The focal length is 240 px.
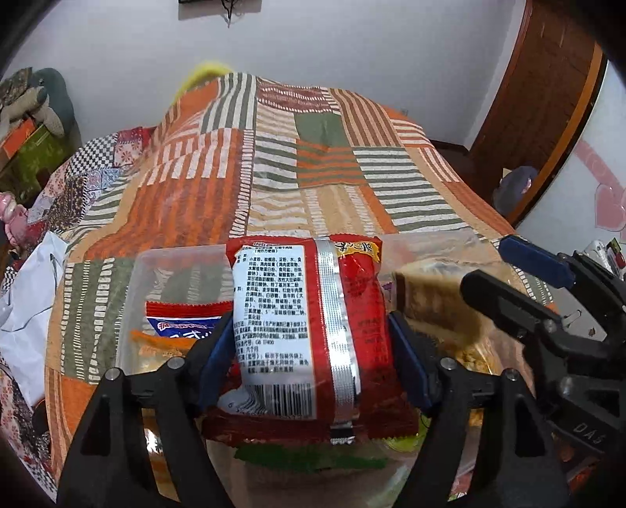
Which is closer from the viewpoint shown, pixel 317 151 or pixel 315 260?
pixel 315 260

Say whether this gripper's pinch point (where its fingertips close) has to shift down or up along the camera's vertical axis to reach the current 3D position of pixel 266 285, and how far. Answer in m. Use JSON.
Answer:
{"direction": "up", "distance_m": 0.020}

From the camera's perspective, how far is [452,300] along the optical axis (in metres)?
0.113

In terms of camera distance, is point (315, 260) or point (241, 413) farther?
point (315, 260)

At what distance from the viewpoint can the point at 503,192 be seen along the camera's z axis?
123.8cm

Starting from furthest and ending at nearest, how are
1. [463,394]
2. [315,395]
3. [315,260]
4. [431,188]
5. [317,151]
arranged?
[317,151] → [431,188] → [315,260] → [315,395] → [463,394]

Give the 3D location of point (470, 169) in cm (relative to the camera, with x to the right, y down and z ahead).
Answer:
(135.9, -72.2, 167.9)

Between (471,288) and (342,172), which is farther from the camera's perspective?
(342,172)

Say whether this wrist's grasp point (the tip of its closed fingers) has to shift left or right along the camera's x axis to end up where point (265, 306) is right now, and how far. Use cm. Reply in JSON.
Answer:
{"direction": "left", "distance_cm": 2.0}

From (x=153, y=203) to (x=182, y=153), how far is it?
4.27 inches

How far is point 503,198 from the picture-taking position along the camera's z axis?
1242mm

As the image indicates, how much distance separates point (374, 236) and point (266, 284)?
8.66 inches

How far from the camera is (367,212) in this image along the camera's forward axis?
33.2cm

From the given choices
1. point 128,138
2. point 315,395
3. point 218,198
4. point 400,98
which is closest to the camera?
point 315,395

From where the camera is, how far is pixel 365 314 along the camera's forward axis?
0.323 ft

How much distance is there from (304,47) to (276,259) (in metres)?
1.373

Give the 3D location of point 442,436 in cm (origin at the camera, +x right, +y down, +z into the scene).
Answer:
(3.2, 4.6, 4.0)

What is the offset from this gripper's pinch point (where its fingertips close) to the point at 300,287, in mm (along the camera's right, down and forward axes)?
(-6, -19, -24)

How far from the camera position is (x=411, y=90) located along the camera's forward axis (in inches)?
50.12

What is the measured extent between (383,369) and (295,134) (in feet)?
1.413

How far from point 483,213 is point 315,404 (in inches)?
15.96

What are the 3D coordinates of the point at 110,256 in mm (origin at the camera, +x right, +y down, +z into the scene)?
(-201, 4, 174)

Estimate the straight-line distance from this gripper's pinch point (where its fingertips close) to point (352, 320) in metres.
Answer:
0.038

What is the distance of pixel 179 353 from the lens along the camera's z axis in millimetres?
95

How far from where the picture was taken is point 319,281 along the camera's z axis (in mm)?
109

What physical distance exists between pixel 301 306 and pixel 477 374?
78 mm

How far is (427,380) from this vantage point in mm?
64
